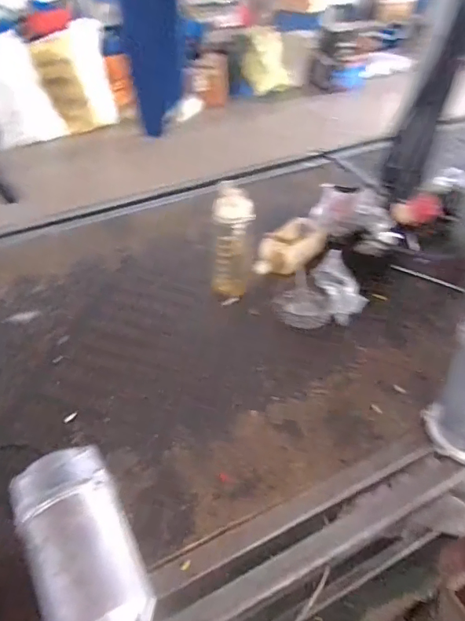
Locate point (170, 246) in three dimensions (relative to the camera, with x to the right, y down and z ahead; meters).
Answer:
(-0.171, -0.177, 1.268)

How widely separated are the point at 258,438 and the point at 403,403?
287 millimetres

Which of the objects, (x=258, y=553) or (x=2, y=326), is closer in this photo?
(x=258, y=553)

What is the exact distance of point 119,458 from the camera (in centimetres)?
77.3

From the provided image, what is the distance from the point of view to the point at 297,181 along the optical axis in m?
1.40

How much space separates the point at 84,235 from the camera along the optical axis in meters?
1.21

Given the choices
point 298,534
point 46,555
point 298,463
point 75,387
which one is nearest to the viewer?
point 46,555

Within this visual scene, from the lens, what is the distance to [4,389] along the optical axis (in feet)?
2.87

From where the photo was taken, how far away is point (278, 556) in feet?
2.22

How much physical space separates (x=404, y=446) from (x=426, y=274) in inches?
22.49

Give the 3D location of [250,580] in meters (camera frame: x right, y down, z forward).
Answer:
(0.025, 0.383, 0.650)

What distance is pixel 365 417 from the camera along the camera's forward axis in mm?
847

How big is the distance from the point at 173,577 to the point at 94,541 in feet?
0.49

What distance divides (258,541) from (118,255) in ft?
2.62

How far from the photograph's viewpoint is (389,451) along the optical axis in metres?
0.80

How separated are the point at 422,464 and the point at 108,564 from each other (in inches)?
20.46

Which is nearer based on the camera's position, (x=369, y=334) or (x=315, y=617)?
(x=369, y=334)

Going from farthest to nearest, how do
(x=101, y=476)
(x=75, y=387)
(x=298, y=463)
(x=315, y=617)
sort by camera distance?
(x=315, y=617) → (x=75, y=387) → (x=298, y=463) → (x=101, y=476)

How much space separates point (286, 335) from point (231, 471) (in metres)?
0.35

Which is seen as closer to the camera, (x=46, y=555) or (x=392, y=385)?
(x=46, y=555)

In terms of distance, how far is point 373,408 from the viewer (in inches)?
33.85

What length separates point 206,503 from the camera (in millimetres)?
724

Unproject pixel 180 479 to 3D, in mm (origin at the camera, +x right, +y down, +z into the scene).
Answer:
(-86, 277, 749)
